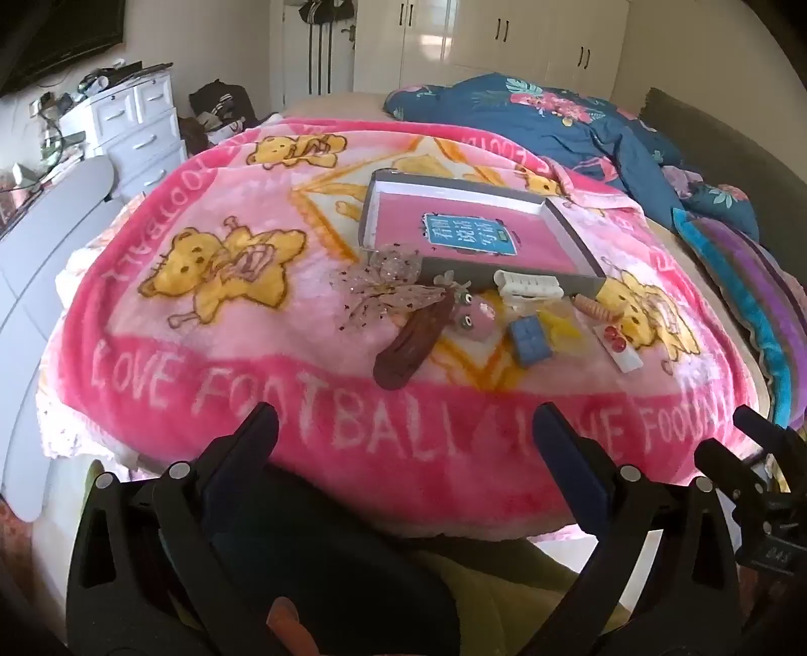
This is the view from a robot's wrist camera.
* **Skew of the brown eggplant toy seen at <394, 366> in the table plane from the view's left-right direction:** 58 deg
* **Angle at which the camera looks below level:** 50 deg
